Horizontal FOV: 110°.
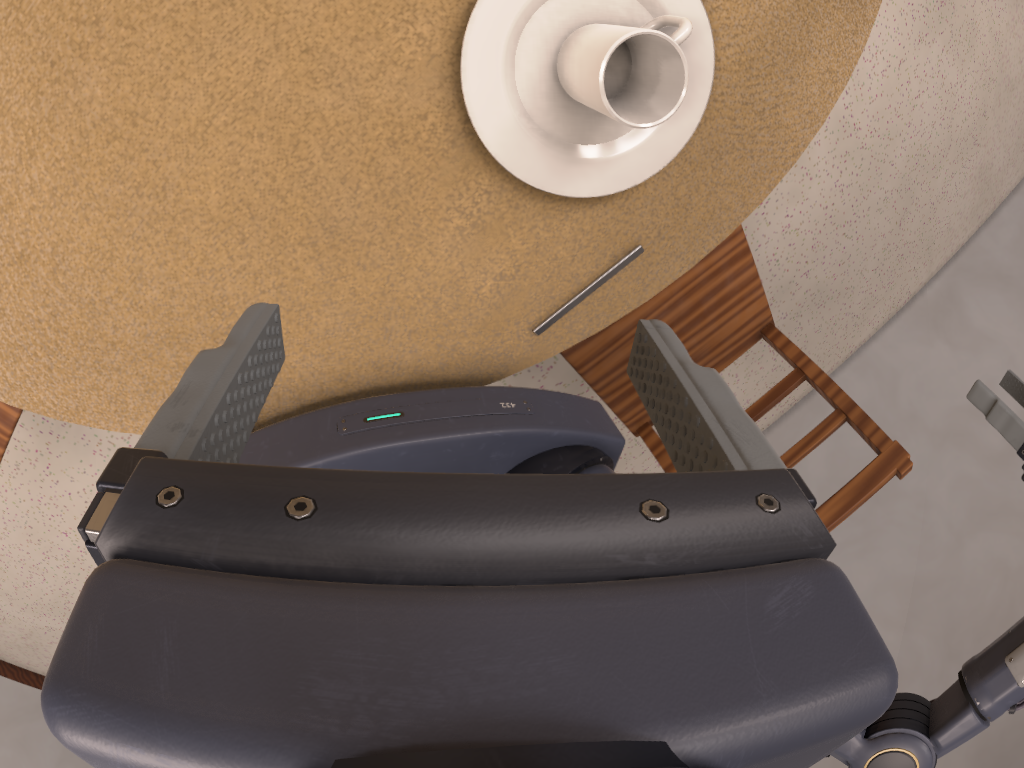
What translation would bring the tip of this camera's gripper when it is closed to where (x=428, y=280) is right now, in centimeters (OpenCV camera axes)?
(-6.8, -8.9, 36.1)

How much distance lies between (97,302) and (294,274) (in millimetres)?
206

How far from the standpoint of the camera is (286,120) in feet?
1.24

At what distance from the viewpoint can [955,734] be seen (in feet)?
0.95

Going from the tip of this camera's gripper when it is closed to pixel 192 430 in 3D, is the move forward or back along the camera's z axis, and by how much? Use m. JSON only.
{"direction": "back", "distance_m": 0.066}

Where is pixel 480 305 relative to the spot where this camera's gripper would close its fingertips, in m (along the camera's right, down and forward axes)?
(-0.018, -0.069, 0.401)

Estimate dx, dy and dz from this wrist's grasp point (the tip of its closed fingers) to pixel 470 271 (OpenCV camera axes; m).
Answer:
(-0.026, -0.100, 0.370)

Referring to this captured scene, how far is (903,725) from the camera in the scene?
33.3 cm

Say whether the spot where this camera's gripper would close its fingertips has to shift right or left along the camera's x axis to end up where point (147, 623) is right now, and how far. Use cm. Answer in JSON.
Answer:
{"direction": "left", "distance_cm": 2.6}

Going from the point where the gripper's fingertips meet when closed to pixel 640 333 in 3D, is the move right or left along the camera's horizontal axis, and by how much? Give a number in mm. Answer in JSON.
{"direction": "right", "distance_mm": 56}

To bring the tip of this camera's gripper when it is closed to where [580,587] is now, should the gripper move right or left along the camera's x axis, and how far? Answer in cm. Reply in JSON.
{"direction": "right", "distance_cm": 2.5}

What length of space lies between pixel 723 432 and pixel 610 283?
0.51 metres

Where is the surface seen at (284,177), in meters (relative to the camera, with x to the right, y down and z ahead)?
(-0.196, -0.178, 0.407)

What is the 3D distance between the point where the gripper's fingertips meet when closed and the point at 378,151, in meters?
0.34

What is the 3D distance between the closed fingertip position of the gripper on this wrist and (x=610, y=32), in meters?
0.34

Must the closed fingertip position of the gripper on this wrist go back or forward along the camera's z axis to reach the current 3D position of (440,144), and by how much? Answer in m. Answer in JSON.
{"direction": "forward", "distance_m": 0.275}

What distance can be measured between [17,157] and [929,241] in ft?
10.22

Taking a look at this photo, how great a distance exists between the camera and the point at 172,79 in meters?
0.32

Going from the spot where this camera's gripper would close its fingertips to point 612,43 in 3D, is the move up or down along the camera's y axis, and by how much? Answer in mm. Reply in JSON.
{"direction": "up", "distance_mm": 240}

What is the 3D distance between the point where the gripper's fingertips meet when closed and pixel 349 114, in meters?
0.34
